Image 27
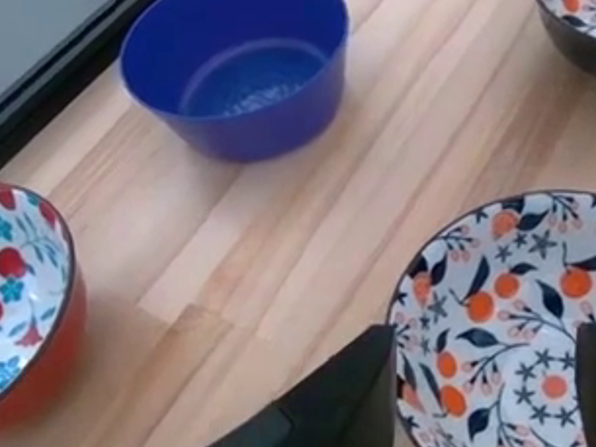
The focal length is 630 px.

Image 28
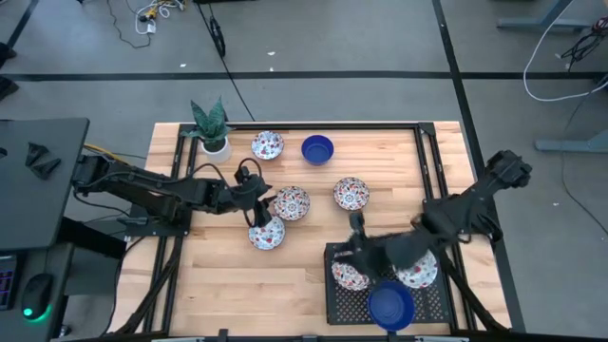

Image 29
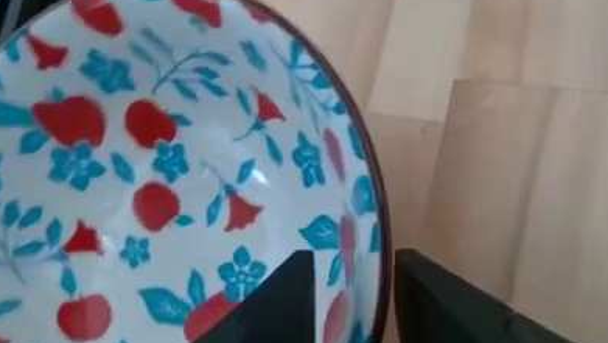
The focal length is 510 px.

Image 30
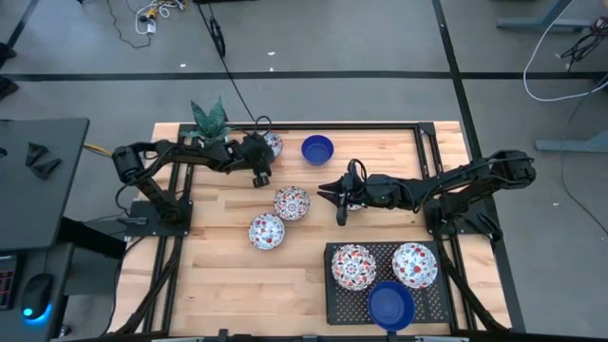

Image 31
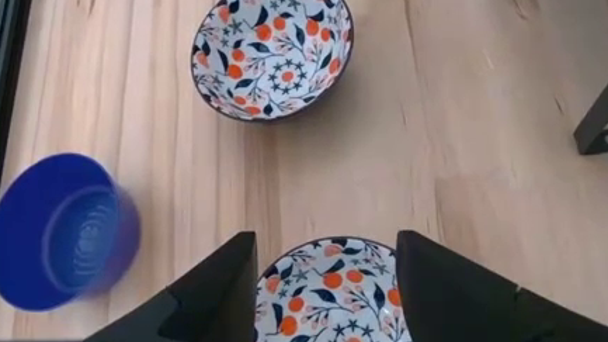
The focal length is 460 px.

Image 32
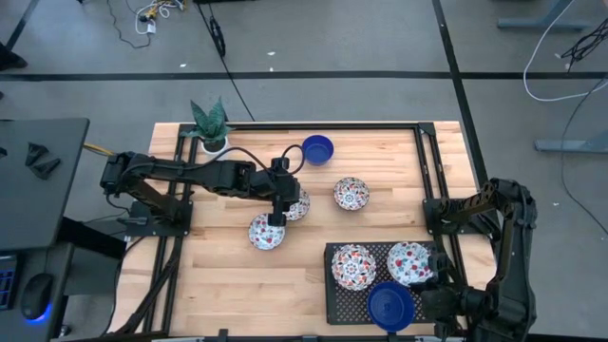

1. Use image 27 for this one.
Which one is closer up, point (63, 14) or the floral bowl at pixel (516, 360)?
Looking at point (63, 14) and the floral bowl at pixel (516, 360), the camera sits closer to the floral bowl at pixel (516, 360).
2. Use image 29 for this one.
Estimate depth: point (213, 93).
The depth of point (213, 93) is 13.3 cm.
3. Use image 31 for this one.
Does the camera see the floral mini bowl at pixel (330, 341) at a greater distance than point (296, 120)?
Nope.
